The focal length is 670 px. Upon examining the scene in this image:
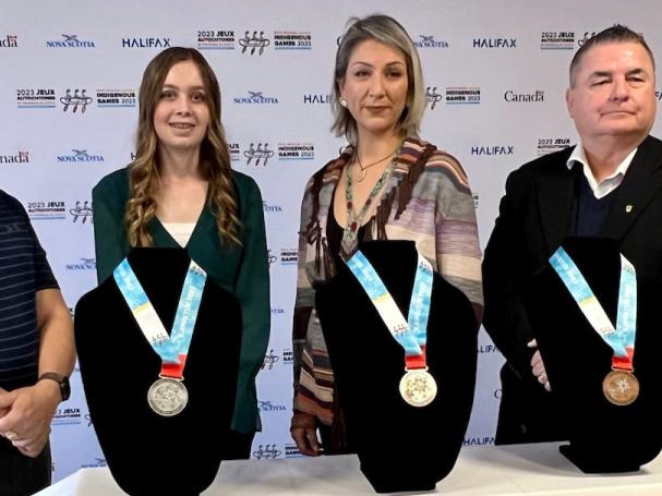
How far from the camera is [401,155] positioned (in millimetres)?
1723

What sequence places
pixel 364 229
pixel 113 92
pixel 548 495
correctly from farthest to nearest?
1. pixel 113 92
2. pixel 364 229
3. pixel 548 495

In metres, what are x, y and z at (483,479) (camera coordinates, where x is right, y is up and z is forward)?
(0.29, -0.45, 1.29)

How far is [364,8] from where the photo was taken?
8.96 feet

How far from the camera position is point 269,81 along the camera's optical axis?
2.70 metres

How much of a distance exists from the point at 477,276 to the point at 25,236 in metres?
1.20

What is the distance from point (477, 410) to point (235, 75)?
1.77 metres

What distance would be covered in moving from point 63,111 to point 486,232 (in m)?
1.82

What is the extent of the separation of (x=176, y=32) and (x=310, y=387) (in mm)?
1583

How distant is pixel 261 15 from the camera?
8.73 ft

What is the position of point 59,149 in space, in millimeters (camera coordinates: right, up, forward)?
(-1077, 389, 2595)

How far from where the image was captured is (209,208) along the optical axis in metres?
1.84

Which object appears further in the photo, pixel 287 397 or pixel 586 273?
pixel 287 397

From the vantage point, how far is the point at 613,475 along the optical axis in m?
1.31

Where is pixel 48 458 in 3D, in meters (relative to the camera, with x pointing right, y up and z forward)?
(-0.80, -0.59, 1.82)

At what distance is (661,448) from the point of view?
1.34 m

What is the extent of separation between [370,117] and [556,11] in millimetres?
1538

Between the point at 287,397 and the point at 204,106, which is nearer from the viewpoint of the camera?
the point at 204,106

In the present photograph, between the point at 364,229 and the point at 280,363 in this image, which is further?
the point at 280,363

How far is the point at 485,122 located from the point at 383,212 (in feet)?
4.47

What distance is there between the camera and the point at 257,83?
2696 mm

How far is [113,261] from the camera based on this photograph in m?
1.76

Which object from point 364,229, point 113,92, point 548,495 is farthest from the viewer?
point 113,92
